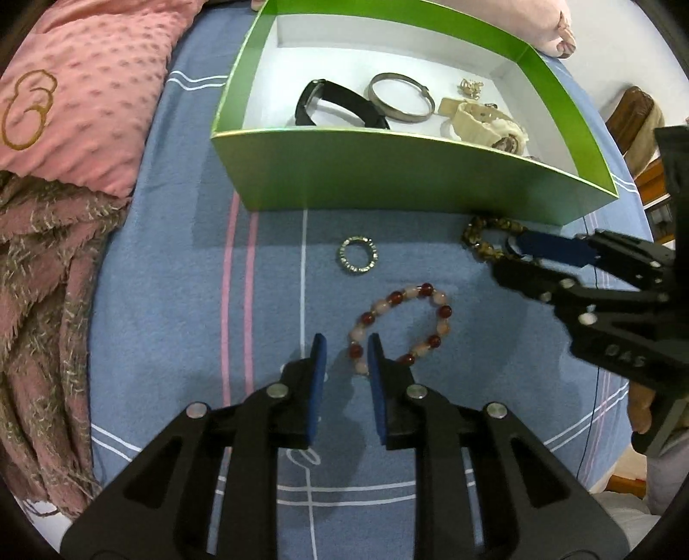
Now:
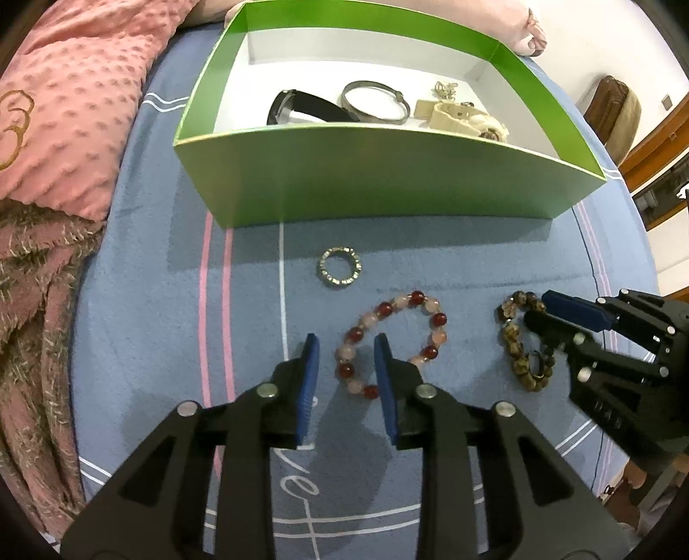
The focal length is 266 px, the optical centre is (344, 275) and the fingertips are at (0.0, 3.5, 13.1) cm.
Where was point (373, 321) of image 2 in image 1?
[384, 308]
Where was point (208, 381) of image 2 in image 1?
[228, 354]
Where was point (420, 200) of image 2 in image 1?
[436, 203]
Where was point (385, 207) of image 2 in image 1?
[403, 205]
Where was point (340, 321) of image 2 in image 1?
[355, 306]
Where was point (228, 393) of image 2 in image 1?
[245, 367]
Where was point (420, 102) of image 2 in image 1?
[445, 100]
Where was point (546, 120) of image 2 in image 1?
[565, 127]
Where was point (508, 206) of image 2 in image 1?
[520, 210]
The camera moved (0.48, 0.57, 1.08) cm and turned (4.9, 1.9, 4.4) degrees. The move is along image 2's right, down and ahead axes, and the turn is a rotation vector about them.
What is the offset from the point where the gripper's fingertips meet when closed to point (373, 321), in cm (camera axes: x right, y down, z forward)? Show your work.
In image 1: (384, 308)
Lens distortion: small
With the camera's turn undone = (384, 308) rotated by (-4.9, -1.9, -4.4) degrees = (379, 328)
Parallax in y = 328 − 321 = 7 px, too small to triangulate
Depth ≈ 13.6 cm
Right of the camera = (x − centre x) × depth ÷ focal length = (373 − 344) × 13.6 ÷ 266 = 1.5 cm
Down from the camera = (y − centre y) × depth ÷ focal length = (321 − 275) × 13.6 ÷ 266 = 2.4 cm
From the fingertips = (right, down, depth) − fingertips = (1.5, 2.4, 13.6) − (0.0, 3.5, 13.1) = (1.5, -1.1, 0.5) cm
Between the fingers? maybe
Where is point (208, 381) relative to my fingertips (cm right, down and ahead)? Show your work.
In image 1: (228, 354)
Lens distortion: too large to triangulate
Depth ≈ 11.7 cm
Right of the camera ≈ -7.0 cm
Down from the camera ≈ 5.5 cm
From the fingertips = (right, down, depth) − fingertips = (-7.0, 5.5, 11.7) − (0.0, 3.5, 13.1) = (-7.0, 2.0, -1.4) cm
Between the fingers? no
